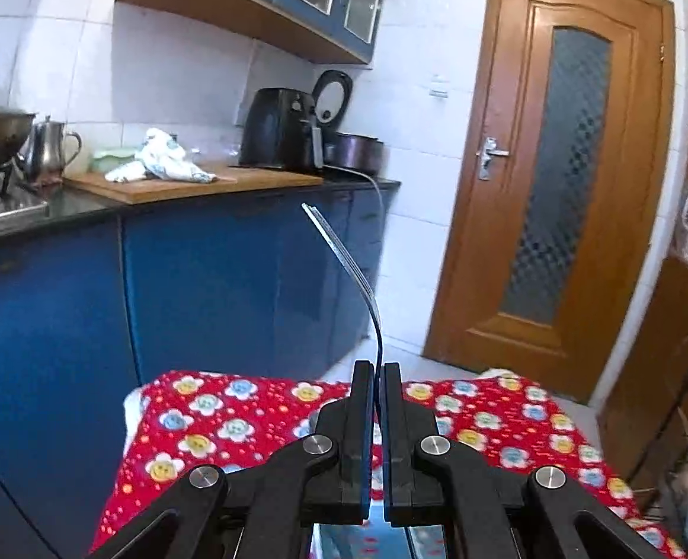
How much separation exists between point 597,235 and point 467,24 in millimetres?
1054

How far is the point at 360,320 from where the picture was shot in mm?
1690

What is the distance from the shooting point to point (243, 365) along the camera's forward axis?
956mm

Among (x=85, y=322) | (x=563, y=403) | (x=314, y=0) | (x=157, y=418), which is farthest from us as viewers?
(x=563, y=403)

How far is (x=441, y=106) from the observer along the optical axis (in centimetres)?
138.7

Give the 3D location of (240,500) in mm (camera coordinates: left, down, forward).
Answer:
(22, 45, 63)

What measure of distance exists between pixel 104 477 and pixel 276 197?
0.773 metres

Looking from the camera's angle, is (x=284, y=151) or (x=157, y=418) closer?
(x=157, y=418)

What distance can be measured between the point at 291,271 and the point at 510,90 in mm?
1104

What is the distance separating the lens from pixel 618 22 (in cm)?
90.3

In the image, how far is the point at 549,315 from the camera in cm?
139.0

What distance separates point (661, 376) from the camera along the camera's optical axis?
862mm

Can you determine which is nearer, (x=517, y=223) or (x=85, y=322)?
(x=85, y=322)

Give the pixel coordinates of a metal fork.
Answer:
(350, 265)

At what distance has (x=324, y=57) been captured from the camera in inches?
55.63

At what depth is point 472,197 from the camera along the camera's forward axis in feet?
4.621

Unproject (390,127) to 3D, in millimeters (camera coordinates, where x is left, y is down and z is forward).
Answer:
(-197, -673, 1512)

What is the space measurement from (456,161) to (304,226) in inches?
30.30
